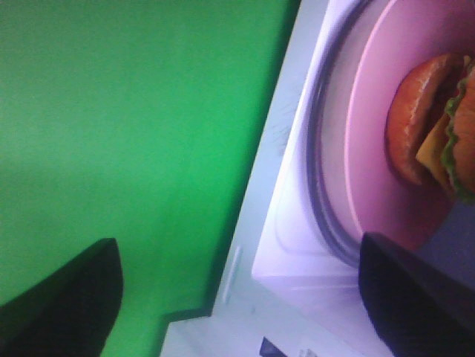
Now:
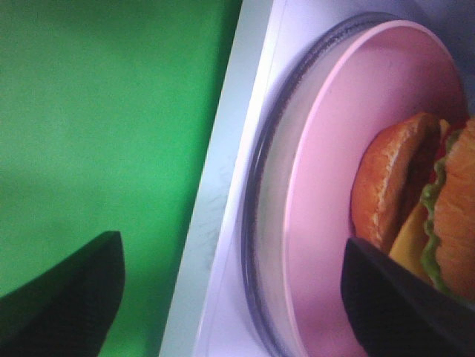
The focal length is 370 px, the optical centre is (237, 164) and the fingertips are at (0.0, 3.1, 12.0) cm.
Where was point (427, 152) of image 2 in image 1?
[452, 79]
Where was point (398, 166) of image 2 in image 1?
[428, 90]
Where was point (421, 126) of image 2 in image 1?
[448, 61]
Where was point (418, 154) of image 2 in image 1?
[445, 82]
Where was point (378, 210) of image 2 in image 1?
[409, 123]
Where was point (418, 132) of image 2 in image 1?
[446, 65]
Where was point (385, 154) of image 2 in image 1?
[418, 80]
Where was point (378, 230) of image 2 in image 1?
[409, 139]
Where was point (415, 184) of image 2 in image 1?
[441, 104]
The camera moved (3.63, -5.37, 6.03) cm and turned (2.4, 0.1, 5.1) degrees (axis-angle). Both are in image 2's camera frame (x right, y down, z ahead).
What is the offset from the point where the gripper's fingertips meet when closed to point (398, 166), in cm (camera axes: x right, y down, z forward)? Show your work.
Match in image 1: (428, 90)
Lens distortion: small
With the camera's turn undone = (428, 90) rotated by (-2.4, -0.1, -5.1) degrees = (419, 90)
Disparity in y = 90 − 166 = -76 px
Pixels from centre = 90 − 164 = -74 px
Depth = (focal length × move down − pixels from centre × move ahead) / disparity = (370 × (-5.37) − (-74) × 6.03) / (-76) = (-1986.9 − (-446.22)) / (-76) = -1540.68 / (-76) = 20.3 cm
Right of the camera = (x − centre x) × depth / focal length = (398 − 237) × 20.3 / 370 = 8.8 cm
Down from the camera = (y − centre y) × depth / focal length = (166 − 164) × 20.3 / 370 = 0.1 cm
From the fingertips = (right, down, depth) − fingertips = (8.8, 0.1, 20.3) − (0.0, 3.1, 12.0) = (8.8, -3.0, 8.3) cm
Between the fingers? no
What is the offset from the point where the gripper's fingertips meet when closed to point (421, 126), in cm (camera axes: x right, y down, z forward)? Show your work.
Match in image 1: (448, 61)
Lens distortion: small
With the camera's turn undone = (448, 61) rotated by (-2.4, -0.1, -5.1) degrees = (436, 60)
Disparity in y = 60 − 126 = -66 px
Pixels from centre = 60 − 164 = -104 px
Depth = (focal length × move down − pixels from centre × move ahead) / disparity = (370 × (-5.37) − (-104) × 6.03) / (-66) = (-1986.9 − (-627.12)) / (-66) = -1359.78 / (-66) = 20.6 cm
Right of the camera = (x − centre x) × depth / focal length = (421 − 237) × 20.6 / 370 = 10.2 cm
Down from the camera = (y − centre y) × depth / focal length = (126 − 164) × 20.6 / 370 = -2.1 cm
From the fingertips = (right, down, depth) − fingertips = (10.2, -2.1, 20.6) − (0.0, 3.1, 12.0) = (10.2, -5.2, 8.6) cm
Between the fingers? no
